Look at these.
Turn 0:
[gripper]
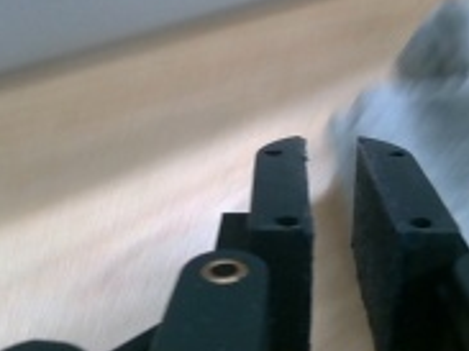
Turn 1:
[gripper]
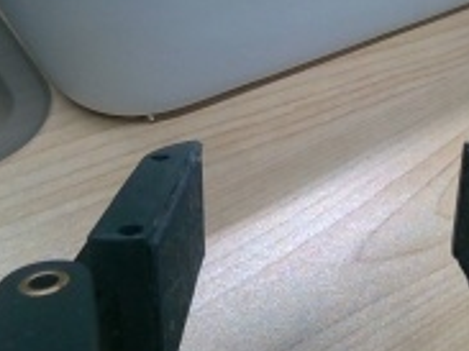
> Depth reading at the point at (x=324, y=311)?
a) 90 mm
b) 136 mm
b
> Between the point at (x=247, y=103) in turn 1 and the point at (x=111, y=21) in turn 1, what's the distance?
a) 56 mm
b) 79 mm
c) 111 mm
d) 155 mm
a
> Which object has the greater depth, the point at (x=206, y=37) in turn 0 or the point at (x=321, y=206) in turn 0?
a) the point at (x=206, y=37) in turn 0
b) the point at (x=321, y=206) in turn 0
a
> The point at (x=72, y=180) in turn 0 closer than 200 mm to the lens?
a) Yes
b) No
a
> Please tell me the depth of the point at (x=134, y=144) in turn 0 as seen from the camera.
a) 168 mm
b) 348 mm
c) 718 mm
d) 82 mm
a
